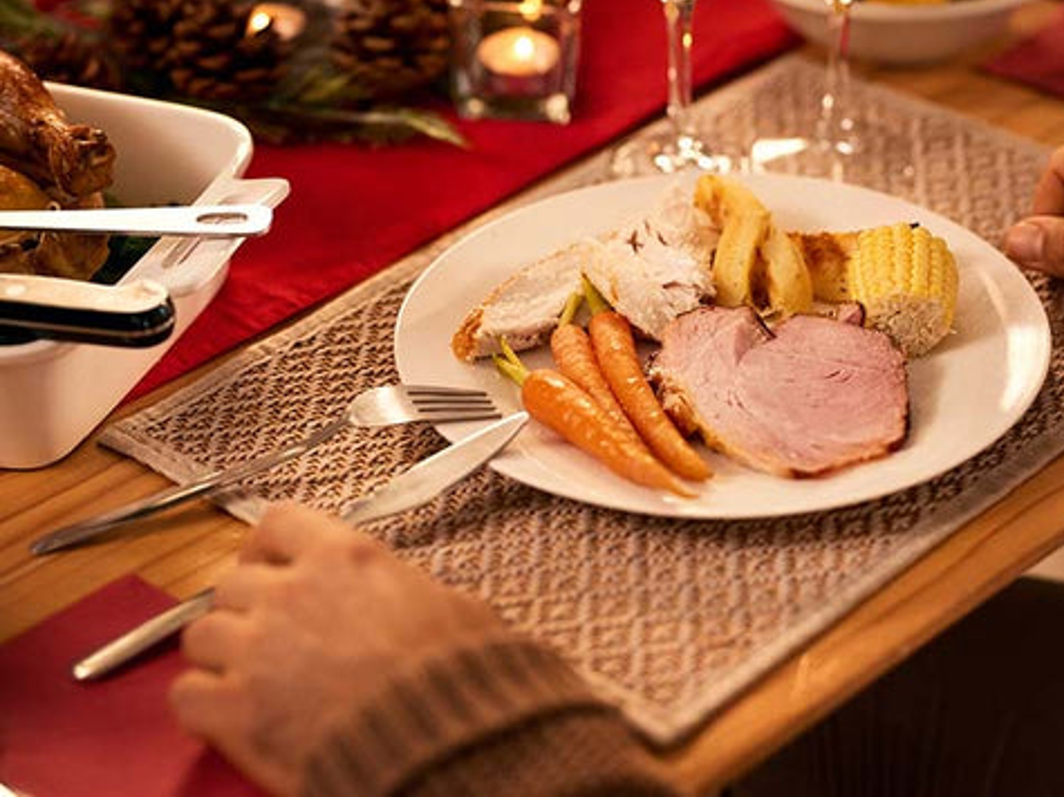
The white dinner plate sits 1.102 metres from the camera.
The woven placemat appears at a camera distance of 1.021 metres.
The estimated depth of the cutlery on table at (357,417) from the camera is 1.074 metres.
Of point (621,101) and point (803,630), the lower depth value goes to point (803,630).
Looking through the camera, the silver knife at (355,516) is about 1.021 metres away.
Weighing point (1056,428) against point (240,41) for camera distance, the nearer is point (1056,428).
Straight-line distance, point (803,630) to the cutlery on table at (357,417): 0.210 metres.
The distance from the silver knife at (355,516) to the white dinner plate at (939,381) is 0.252 metres.
